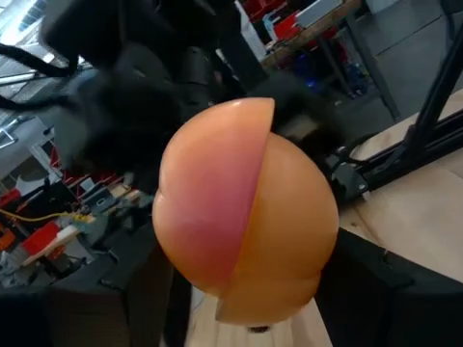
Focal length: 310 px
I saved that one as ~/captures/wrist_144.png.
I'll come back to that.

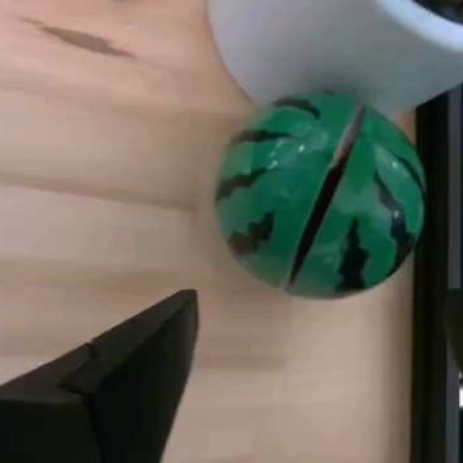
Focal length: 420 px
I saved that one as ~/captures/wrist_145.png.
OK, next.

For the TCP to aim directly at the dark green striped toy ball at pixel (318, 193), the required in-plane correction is zero centimetres to the left and three centimetres up.
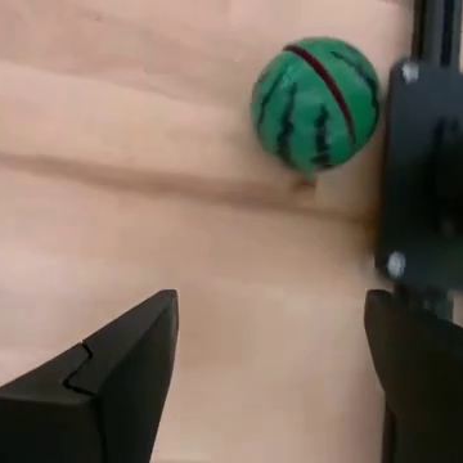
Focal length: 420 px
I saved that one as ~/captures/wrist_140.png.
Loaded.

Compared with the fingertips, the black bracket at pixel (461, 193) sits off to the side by ten centimetres to the right.
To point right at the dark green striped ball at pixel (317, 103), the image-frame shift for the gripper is up.
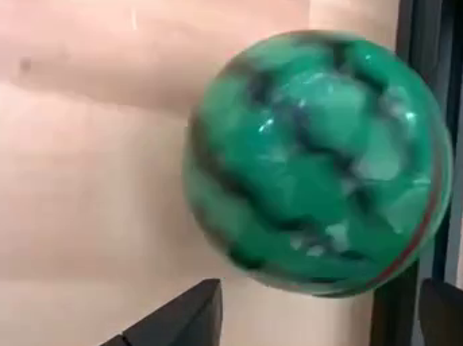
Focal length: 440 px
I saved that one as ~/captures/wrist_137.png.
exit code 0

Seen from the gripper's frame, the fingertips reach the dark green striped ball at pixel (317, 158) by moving zero centimetres to the left, four centimetres up and one centimetre back.
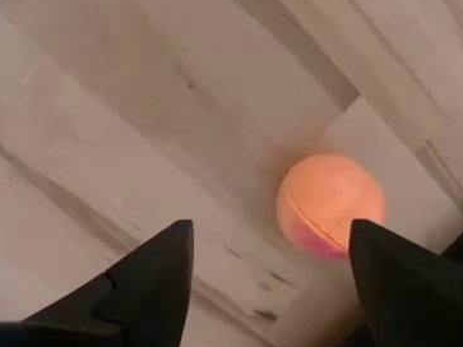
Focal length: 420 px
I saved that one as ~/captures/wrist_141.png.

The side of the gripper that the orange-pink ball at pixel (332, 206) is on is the right.
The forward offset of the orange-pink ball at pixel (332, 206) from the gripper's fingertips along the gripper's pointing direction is seven centimetres.
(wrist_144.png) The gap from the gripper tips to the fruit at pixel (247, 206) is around four centimetres.
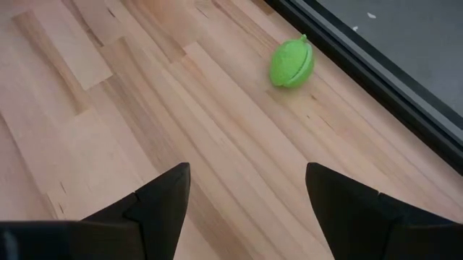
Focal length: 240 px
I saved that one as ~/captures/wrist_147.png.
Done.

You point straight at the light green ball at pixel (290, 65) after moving six centimetres to the right and three centimetres up.
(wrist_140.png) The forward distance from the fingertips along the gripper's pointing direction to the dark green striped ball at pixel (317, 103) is ten centimetres.
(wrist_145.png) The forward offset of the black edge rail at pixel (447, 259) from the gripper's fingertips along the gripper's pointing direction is five centimetres.
